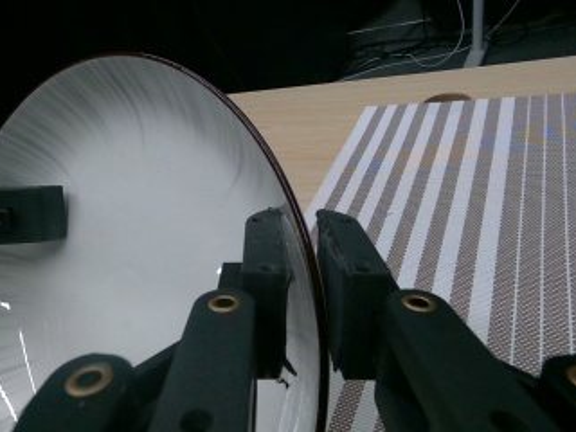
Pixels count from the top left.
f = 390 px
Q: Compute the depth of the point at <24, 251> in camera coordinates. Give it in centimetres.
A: 17.5 centimetres
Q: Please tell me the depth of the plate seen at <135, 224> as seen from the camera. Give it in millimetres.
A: 157 millimetres
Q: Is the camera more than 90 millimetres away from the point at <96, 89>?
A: yes
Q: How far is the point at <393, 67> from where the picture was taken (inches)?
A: 77.4 inches
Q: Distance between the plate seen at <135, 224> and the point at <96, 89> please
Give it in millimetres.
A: 54 millimetres
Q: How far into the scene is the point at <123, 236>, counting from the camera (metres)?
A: 0.159 metres
